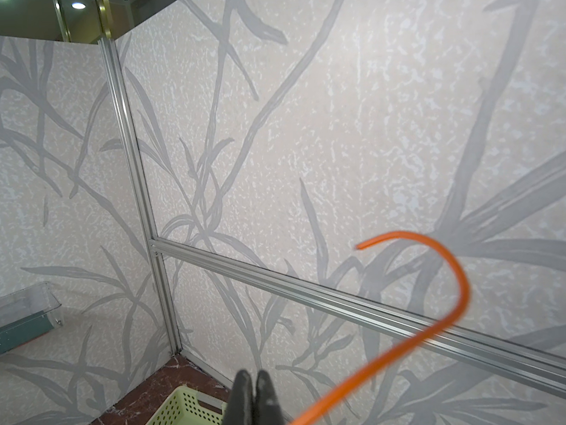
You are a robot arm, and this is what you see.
What is the direct line distance between the point at (185, 420) and the point at (402, 53), in mm? Digits only.
891
What is the direct line distance between the point at (510, 191) and the point at (43, 198), in mm? Digits only.
915
What is the direct line distance between the point at (190, 104) and the point at (246, 101), in mm? Digits only.
170
